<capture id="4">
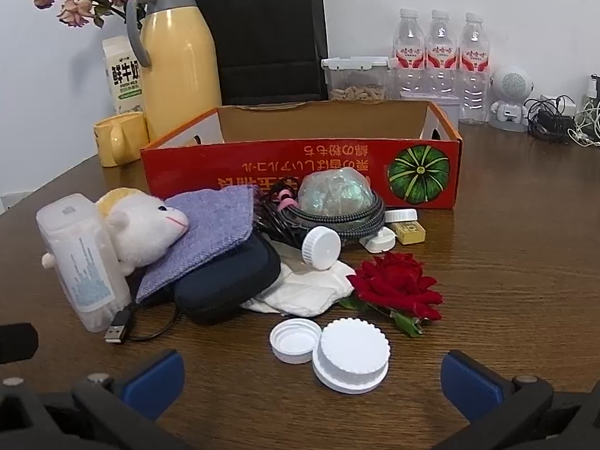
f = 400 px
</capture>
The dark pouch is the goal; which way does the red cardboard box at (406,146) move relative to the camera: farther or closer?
Closer
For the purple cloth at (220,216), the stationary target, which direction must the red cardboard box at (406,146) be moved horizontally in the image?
Left
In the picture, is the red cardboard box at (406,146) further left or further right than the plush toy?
Right
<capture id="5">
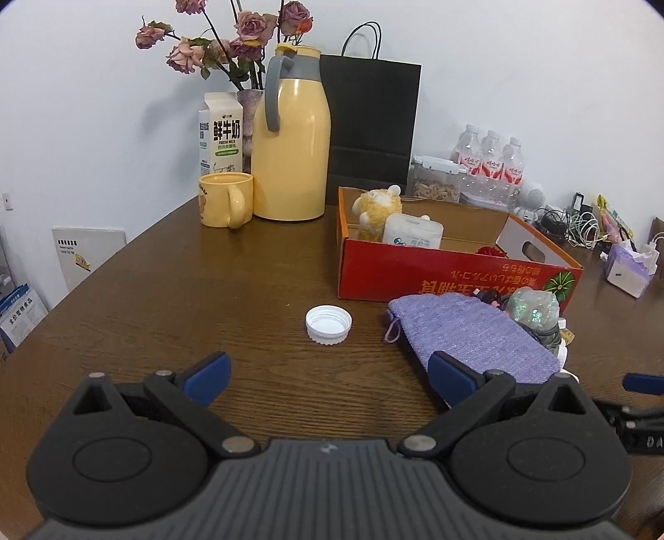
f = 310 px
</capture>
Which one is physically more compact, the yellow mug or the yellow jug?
The yellow mug
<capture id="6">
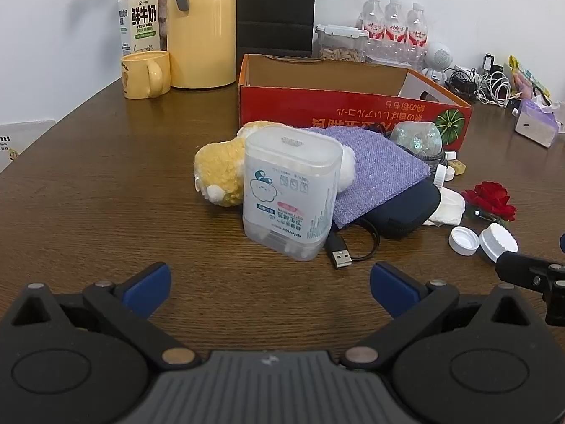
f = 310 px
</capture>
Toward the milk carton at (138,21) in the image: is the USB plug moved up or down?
Up
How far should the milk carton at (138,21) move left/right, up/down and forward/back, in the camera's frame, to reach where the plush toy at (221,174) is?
Right by 24.8 centimetres, then down by 34.9 centimetres, then back by 31.7 centimetres
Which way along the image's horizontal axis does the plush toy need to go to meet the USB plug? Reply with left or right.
Right
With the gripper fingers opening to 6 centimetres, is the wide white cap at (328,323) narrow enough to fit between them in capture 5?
Yes
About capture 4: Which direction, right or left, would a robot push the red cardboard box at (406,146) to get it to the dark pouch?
Left
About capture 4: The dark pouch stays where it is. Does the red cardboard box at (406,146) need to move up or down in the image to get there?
Down
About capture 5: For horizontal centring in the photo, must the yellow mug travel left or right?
Right
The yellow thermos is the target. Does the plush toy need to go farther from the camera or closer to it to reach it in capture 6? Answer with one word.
Farther
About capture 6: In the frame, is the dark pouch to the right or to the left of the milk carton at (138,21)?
Right
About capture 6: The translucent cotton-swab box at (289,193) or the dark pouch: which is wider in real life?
The translucent cotton-swab box
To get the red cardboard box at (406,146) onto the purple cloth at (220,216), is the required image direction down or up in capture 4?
Down
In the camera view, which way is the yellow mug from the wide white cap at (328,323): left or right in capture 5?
Left
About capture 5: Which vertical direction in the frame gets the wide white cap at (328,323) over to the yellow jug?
Up
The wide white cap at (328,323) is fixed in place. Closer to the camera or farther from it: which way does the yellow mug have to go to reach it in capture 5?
Closer
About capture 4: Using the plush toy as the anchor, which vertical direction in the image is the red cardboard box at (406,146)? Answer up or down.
Up
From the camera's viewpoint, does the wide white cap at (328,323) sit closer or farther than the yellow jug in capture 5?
Closer
